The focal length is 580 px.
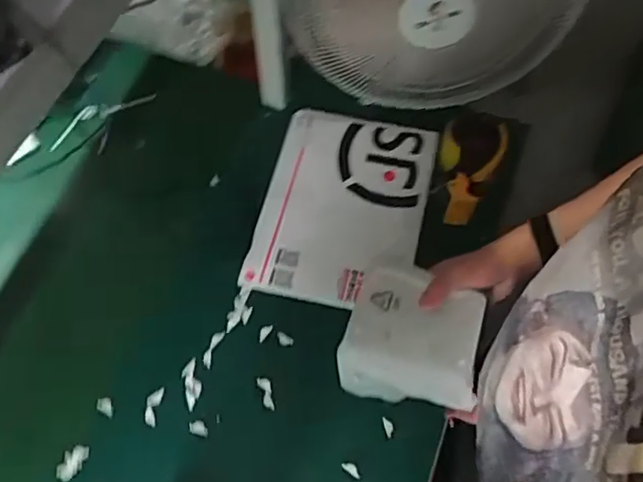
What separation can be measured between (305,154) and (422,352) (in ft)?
1.35

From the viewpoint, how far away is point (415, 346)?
2.032 ft

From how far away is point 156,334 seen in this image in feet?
2.75

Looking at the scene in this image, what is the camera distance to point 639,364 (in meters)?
0.32

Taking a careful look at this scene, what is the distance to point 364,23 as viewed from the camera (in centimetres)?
80.6

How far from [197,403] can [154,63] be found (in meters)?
0.59

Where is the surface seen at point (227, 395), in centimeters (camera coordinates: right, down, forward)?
(-12.5, 20.7, 77.1)

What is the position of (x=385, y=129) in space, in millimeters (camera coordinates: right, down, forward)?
(105, -183, 944)

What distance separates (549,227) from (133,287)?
0.55m

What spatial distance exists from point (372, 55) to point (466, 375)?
1.630 ft

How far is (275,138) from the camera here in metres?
0.99

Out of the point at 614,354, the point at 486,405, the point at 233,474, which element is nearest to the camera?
the point at 614,354

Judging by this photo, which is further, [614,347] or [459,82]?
[459,82]

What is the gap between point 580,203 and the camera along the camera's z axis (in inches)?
24.26

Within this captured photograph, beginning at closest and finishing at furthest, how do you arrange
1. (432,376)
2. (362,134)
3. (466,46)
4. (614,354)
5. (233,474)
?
(614,354), (432,376), (233,474), (466,46), (362,134)

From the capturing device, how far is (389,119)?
3.096 ft

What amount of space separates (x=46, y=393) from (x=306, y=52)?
24.58 inches

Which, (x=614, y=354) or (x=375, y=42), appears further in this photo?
(x=375, y=42)

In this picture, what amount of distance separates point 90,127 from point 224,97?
230mm

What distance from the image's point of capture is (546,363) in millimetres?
405

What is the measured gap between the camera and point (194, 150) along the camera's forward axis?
38.22 inches

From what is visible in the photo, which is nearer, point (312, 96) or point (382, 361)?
point (382, 361)

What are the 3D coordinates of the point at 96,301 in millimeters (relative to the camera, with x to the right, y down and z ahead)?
(-313, 85, 803)
